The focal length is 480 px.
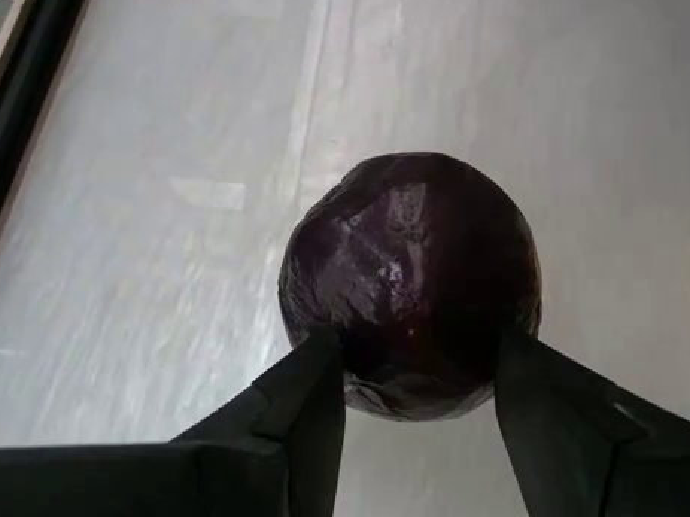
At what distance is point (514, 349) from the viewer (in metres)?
0.09

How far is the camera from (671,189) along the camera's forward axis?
0.29m

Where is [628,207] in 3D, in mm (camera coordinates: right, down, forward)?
(176, -32, 288)

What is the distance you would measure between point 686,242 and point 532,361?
26.6 centimetres

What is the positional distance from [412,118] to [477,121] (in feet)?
0.14

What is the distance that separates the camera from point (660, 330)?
0.873 ft

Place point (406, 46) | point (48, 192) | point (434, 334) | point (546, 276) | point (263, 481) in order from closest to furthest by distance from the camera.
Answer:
point (263, 481) < point (434, 334) < point (546, 276) < point (48, 192) < point (406, 46)

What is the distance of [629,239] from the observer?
282 millimetres

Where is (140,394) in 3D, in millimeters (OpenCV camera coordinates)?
(-110, 74, 267)

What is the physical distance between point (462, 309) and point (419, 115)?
0.24 m

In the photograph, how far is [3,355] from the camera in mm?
274

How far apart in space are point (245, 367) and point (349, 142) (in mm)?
150

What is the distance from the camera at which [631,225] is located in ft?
0.93

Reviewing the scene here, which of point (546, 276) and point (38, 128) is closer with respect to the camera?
point (546, 276)

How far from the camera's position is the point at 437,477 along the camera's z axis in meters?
0.25

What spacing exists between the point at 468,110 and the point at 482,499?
23.1 cm

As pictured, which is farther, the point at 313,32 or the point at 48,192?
the point at 313,32

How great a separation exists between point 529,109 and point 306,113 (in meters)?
0.14

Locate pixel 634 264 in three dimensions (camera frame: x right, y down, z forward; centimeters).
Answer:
(17.3, 0.3, 27.7)

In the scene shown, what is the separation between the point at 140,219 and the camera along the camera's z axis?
0.29 meters

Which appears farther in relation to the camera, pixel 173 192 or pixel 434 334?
pixel 173 192

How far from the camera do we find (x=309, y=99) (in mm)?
315

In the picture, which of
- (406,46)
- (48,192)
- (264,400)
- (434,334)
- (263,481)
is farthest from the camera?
(406,46)
